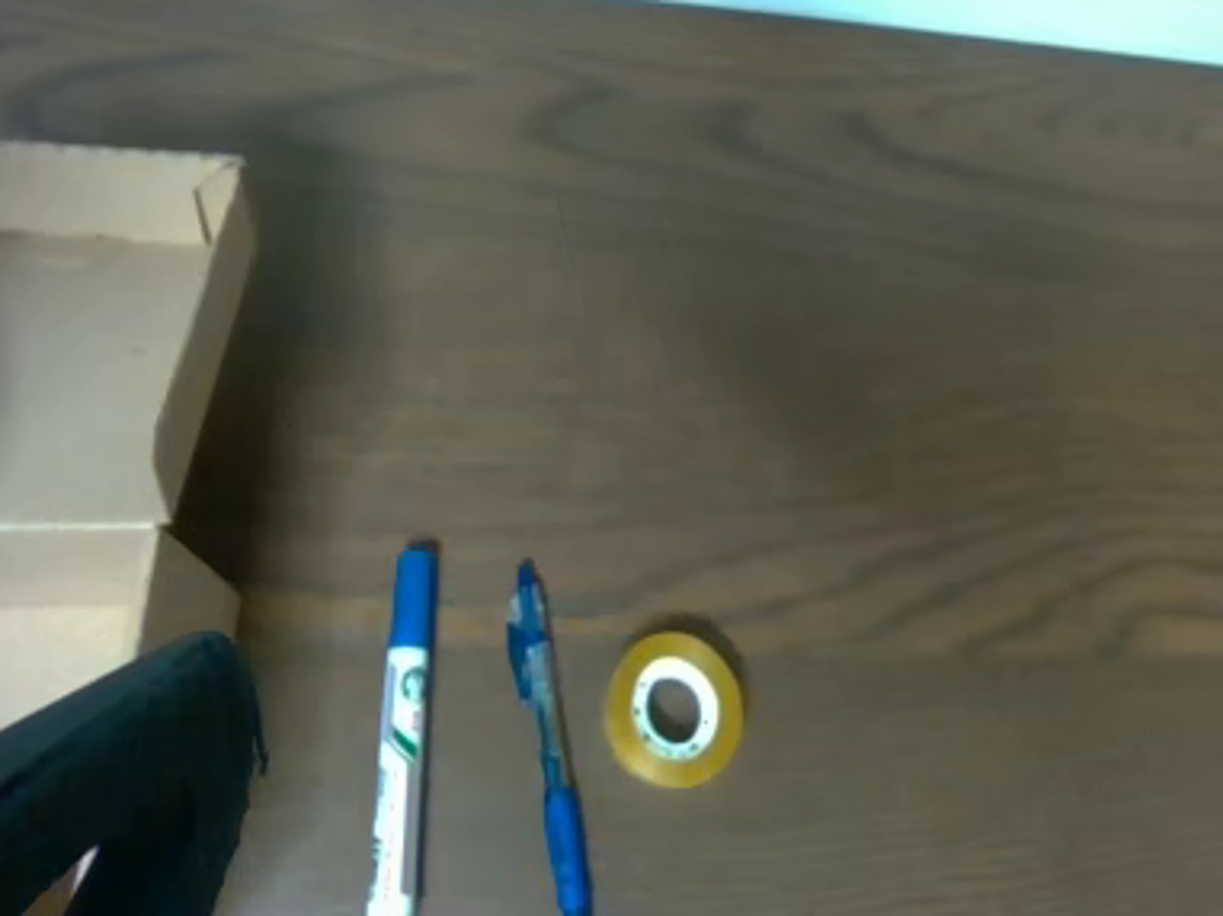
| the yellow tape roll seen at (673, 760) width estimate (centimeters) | 5.3 |
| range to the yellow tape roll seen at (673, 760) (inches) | 15.7 |
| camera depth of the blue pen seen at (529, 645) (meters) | 0.419 |
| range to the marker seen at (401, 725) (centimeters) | 38.9 |
